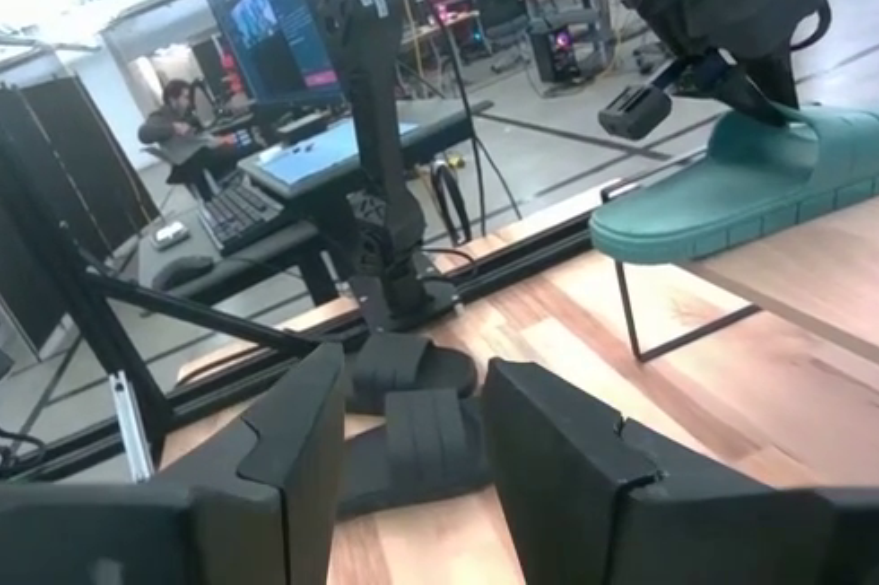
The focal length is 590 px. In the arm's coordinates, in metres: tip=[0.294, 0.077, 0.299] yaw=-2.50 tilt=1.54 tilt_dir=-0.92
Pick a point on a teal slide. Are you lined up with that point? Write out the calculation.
Teal slide: at (775, 174)
Going straight down, the gripper lands: below the picture
Offset right in the picture ≈ 0.265 m
Offset up in the picture ≈ 0.324 m
Picture right, in the arm's axes = (cos(yaw), sin(yaw)) = (cos(-2.50), sin(-2.50)) = (-0.801, -0.598)
Picture up, in the arm's axes = (-sin(yaw), cos(yaw)) = (0.598, -0.801)
Move = offset right · picture right + offset up · picture up = 0.265 · (-0.801, -0.598) + 0.324 · (0.598, -0.801) = (-0.019, -0.418) m
Target = tip + move = (0.294, 0.077) + (-0.019, -0.418) = (0.275, -0.341) m
Distance to move = √((-0.019)² + (-0.418)²) = 0.418 m
Lined up (within 0.02 m)? 0.418 ≥ 0.02, so no
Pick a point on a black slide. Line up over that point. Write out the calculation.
Black slide: at (417, 458)
Going straight down, the gripper lands: below the picture
Offset right in the picture ≈ -0.055 m
Offset up in the picture ≈ 0.296 m
Picture right, in the arm's axes = (cos(yaw), sin(yaw)) = (cos(-2.50), sin(-2.50)) = (-0.801, -0.598)
Picture up, in the arm's axes = (-sin(yaw), cos(yaw)) = (0.598, -0.801)
Move = offset right · picture right + offset up · picture up = -0.055 · (-0.801, -0.598) + 0.296 · (0.598, -0.801) = (0.221, -0.204) m
Target = tip + move = (0.294, 0.077) + (0.221, -0.204) = (0.515, -0.127) m
Distance to move = √(0.221² + (-0.204)²) = 0.301 m
Lined up before moving (within 0.02 m)? 0.301 ≥ 0.02, so no
